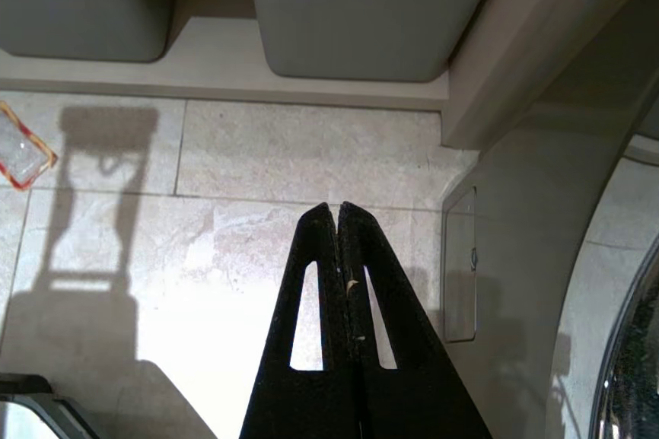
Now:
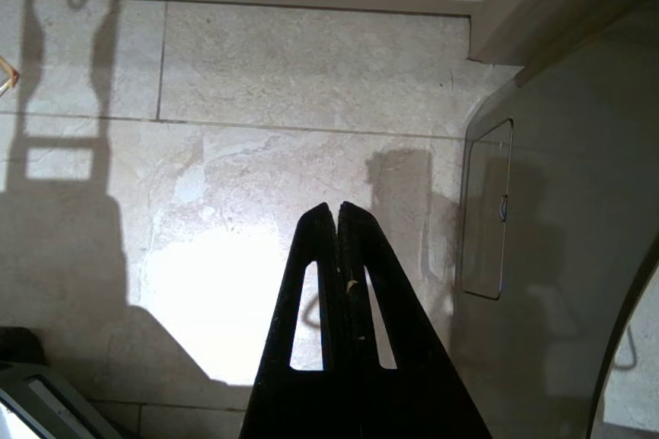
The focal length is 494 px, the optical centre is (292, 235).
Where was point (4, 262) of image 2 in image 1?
[27, 319]
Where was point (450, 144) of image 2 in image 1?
[429, 215]
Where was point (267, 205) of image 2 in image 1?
[269, 268]
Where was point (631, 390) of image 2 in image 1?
[570, 377]
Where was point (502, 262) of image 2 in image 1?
[475, 306]
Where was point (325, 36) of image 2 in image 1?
[319, 127]
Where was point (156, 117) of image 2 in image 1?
[173, 193]
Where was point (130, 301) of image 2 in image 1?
[140, 356]
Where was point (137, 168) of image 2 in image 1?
[154, 236]
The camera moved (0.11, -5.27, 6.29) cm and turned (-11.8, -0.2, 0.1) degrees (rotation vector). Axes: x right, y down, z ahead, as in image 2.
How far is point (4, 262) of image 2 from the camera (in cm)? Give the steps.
Same point in image 1: (27, 319)
Lens distortion: small
Corrected for the turn = (27, 319) rotated by (11.8, 0.2, -0.1) degrees = (33, 217)
Shift in y = 217 - 262 = -45 px
Pixels from centre = 217 - 235 = -18 px
Depth = (focal length * move down - pixels from centre * move ahead) / shift = (494 * (-5.27) - (-18) * 6.29) / (-45) = (-2603.38 - (-113.22)) / (-45) = -2490.16 / (-45) = 55.3 cm
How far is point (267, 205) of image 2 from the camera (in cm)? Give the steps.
Same point in image 1: (269, 268)
Lens distortion: small
Corrected for the turn = (269, 268) rotated by (11.8, 0.2, -0.1) degrees = (271, 166)
Shift in y = 166 - 205 = -39 px
Pixels from centre = 166 - 235 = -69 px
Depth = (focal length * move down - pixels from centre * move ahead) / shift = (494 * (-5.27) - (-69) * 6.29) / (-39) = (-2603.38 - (-434.01)) / (-39) = -2169.37 / (-39) = 55.6 cm
